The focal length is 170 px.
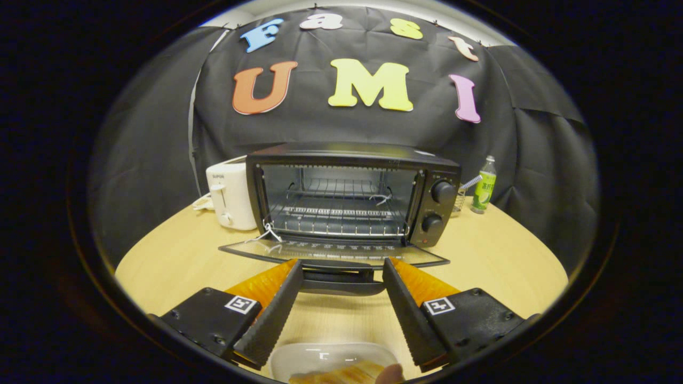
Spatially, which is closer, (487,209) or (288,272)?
(288,272)

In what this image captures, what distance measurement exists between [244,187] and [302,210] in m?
0.135

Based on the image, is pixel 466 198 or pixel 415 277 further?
pixel 466 198

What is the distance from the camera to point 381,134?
627 millimetres

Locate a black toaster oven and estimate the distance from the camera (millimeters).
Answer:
(352, 194), 445 millimeters

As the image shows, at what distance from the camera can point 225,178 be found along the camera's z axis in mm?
271

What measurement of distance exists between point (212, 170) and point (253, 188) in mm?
144

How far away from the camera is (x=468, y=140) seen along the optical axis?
62.5cm

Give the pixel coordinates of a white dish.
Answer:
[330, 360]

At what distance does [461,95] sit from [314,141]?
2.407ft

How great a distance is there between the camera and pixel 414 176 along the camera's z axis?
24.6cm

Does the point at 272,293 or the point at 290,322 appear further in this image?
the point at 290,322

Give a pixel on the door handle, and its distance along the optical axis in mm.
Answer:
(341, 279), 144 mm

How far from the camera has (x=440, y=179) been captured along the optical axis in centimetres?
22.7

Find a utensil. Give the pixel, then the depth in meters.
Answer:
[460, 197], 0.413 meters

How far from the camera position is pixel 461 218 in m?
0.414

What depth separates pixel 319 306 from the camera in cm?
18.6

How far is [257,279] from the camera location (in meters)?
0.098

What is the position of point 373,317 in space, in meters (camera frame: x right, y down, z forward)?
(0.035, 0.174, 0.171)

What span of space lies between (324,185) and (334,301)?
0.336 m

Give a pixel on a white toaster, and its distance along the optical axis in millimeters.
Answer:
(229, 197), 286 millimeters

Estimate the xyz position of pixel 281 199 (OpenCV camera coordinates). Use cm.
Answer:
(-12.9, 0.1, 33.3)

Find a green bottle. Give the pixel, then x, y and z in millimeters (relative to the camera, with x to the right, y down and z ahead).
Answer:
(484, 186), at (422, -42, 410)
